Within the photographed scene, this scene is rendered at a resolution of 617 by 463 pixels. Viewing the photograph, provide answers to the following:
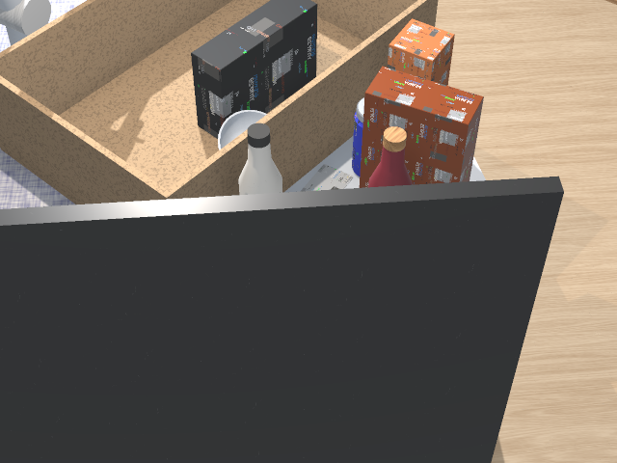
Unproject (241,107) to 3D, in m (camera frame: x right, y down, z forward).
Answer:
(-0.106, -0.195, 1.686)

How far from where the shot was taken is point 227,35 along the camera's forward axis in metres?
1.646

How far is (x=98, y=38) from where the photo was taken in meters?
1.728

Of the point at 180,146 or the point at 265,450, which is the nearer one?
the point at 265,450

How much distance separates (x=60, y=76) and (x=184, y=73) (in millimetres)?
218

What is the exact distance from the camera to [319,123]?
1.618 meters

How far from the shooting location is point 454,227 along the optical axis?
1.006m

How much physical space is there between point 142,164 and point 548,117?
1.551m

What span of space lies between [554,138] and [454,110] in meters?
1.512

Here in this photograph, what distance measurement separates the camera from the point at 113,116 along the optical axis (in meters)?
1.747

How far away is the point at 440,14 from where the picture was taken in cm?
320.6

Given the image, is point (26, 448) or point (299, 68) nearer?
point (26, 448)

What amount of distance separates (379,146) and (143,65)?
1.744 ft

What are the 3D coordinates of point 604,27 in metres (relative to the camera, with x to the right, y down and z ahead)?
(0.879, -0.605, 3.171)

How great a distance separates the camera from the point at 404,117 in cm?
144.3

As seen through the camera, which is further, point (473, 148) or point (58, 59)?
point (58, 59)

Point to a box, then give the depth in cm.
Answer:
[255, 62], 165.2 cm

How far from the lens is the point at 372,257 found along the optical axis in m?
1.029
